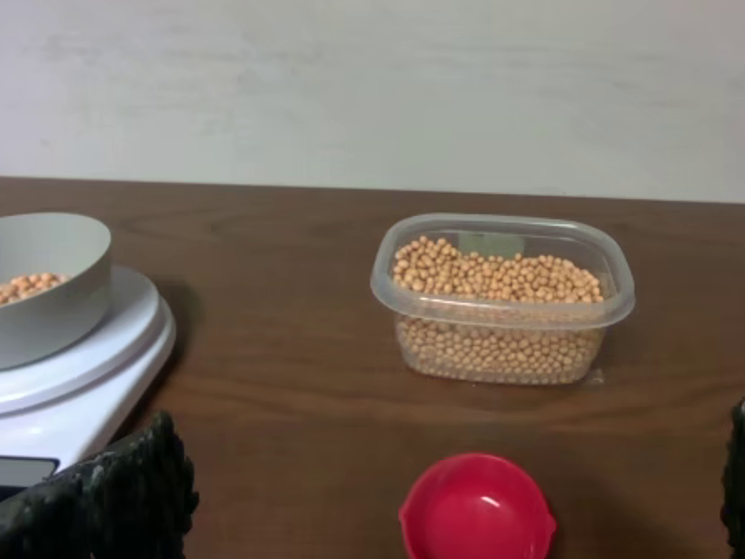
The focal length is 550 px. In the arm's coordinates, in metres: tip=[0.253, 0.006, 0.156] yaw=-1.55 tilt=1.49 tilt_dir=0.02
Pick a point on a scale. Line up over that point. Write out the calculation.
Scale: pixel (10, 422)
Spot straight below the gripper: below the image
Gap right in the image ≈ -0.231 m
Gap up in the image ≈ 0.143 m
Image right, in the arm's axes = (cos(yaw), sin(yaw)) = (cos(-1.55), sin(-1.55)) = (0.021, -1.000)
Image up, in the arm's axes = (-sin(yaw), cos(yaw)) = (1.000, 0.021)
Move = gap right × image right + gap up × image up = -0.231 × (0.021, -1.000) + 0.143 × (1.000, 0.021) = (0.138, 0.234) m
Goal = tip + move = (0.253, 0.006) + (0.138, 0.234) = (0.391, 0.240) m
Distance to move = √(0.138² + 0.234²) = 0.272 m
Lined up already (within 0.02 m)? 0.272 ≥ 0.02, so no
